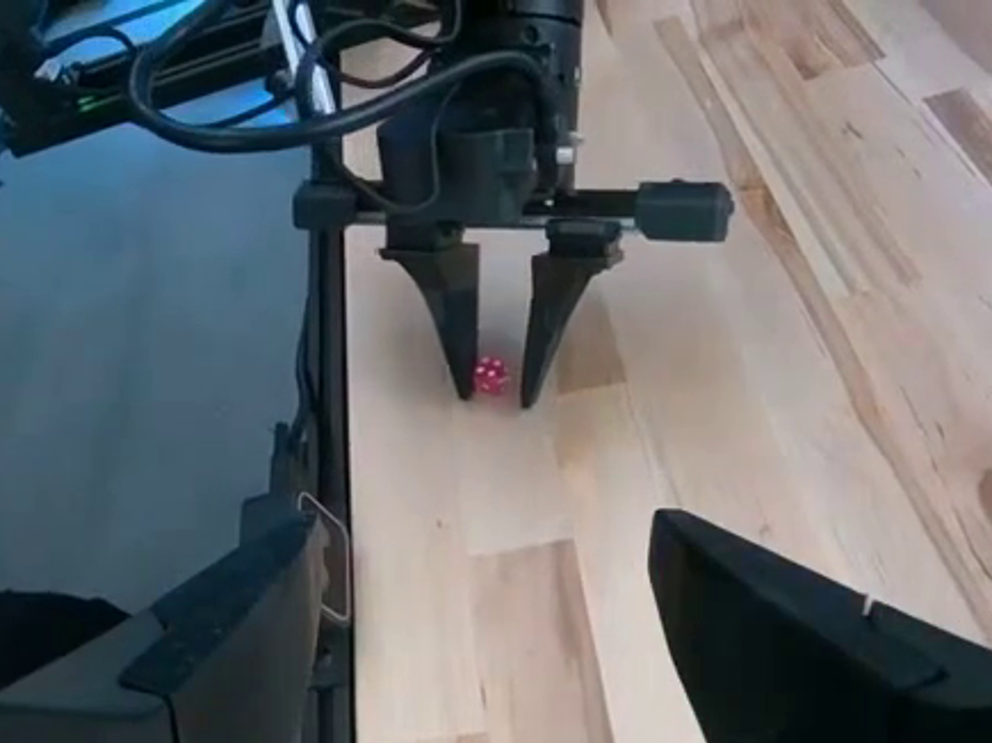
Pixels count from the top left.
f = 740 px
In this image, is the pink die less than 0.45 m from the tips of the fingers?

yes

